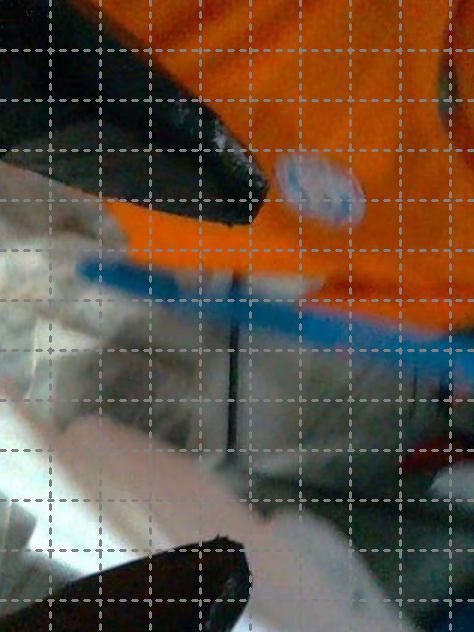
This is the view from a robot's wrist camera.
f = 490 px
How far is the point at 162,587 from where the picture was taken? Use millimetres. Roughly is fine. ~82 mm
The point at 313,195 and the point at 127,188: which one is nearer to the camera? the point at 127,188
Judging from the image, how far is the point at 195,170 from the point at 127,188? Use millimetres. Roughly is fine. ~18 mm
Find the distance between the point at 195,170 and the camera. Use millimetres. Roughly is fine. ~73 mm
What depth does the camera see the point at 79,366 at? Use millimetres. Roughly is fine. ~779 mm
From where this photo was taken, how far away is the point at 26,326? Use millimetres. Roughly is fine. ~734 mm
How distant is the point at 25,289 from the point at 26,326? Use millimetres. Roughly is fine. ~55 mm
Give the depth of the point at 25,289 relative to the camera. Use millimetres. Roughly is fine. ~732 mm
